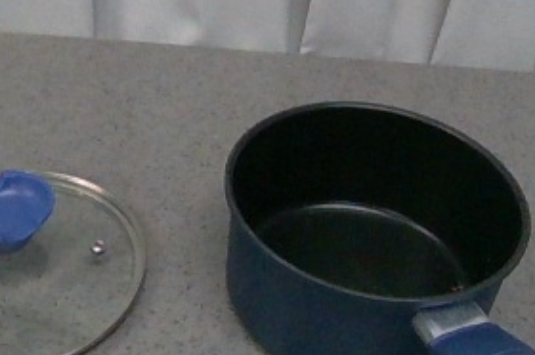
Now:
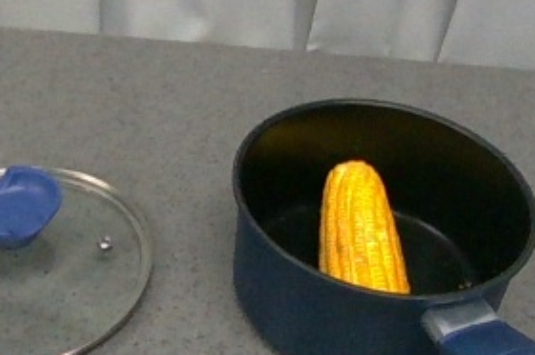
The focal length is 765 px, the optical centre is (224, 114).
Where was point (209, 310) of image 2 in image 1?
[202, 313]
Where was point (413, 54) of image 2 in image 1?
[406, 56]
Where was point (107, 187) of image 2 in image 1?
[101, 191]
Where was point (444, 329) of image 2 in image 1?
[434, 331]
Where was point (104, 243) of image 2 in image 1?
[96, 247]
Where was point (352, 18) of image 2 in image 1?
[345, 20]
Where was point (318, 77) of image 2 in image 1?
[311, 79]
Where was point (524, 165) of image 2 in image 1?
[517, 166]
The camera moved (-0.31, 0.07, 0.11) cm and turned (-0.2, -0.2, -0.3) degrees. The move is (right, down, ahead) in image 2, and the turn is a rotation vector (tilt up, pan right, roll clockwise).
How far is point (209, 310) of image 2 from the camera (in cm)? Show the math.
Same point in image 1: (202, 313)
Lens distortion: small
Corrected for the turn = (202, 313) rotated by (0.2, 0.2, 0.3) degrees = (204, 310)
Shift in x = 204 - 209 = -5 px, too small to triangulate
Depth by eye ≈ 46.1 cm
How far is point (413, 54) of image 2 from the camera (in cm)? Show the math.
Same point in image 1: (406, 56)
Lens distortion: small
Corrected for the turn = (406, 56) rotated by (0.2, 0.2, 0.3) degrees = (409, 54)
Shift in x = 409 - 413 = -4 px, too small to triangulate
Depth by eye ≈ 73.4 cm
